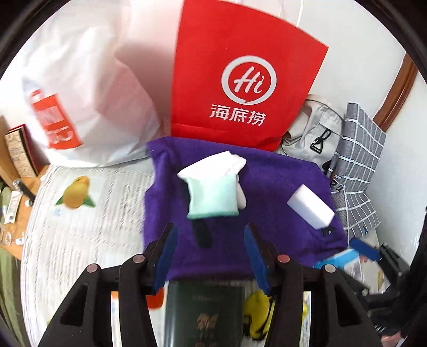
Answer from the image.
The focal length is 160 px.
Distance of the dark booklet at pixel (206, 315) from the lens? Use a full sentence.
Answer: Measured from the camera, the dark booklet at pixel (206, 315) is 11.9 centimetres away.
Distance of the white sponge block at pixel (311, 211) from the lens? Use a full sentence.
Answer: Measured from the camera, the white sponge block at pixel (311, 211) is 23.4 centimetres away.
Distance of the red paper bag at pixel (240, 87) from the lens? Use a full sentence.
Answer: Measured from the camera, the red paper bag at pixel (240, 87) is 21.4 centimetres away.
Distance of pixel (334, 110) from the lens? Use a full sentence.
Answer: Measured from the camera, pixel (334, 110) is 24.9 centimetres away.
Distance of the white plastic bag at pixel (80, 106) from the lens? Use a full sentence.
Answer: Measured from the camera, the white plastic bag at pixel (80, 106) is 12.2 centimetres away.
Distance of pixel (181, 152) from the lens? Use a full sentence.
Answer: Measured from the camera, pixel (181, 152) is 26.9 centimetres away.
